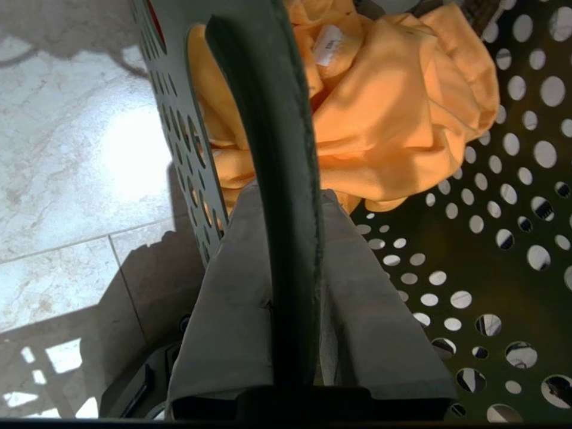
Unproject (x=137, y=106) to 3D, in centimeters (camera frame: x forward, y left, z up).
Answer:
(51.8, 20.6, 14.9)

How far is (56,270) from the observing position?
53.3 cm

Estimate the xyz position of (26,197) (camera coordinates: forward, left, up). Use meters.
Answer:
(0.492, 0.353, 0.023)

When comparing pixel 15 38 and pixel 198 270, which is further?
pixel 198 270

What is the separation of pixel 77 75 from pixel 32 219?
20.5cm

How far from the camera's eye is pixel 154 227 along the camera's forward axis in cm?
57.1

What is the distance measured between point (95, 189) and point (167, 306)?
0.714 ft

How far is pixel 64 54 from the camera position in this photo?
466 mm

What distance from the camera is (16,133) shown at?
0.466 metres

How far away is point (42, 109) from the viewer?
1.548ft

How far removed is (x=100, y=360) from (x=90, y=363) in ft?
0.050

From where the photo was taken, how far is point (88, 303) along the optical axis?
1.854 ft

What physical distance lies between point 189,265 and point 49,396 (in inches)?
12.58

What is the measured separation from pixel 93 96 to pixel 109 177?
0.110m

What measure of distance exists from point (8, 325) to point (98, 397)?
195 millimetres

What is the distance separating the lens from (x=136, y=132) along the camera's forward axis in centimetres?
52.3

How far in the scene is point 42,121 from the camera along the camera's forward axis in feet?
1.558

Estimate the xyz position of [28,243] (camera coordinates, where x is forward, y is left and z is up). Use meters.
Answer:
(0.509, 0.361, -0.040)

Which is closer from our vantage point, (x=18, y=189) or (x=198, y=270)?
(x=18, y=189)

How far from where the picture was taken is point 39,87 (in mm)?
464
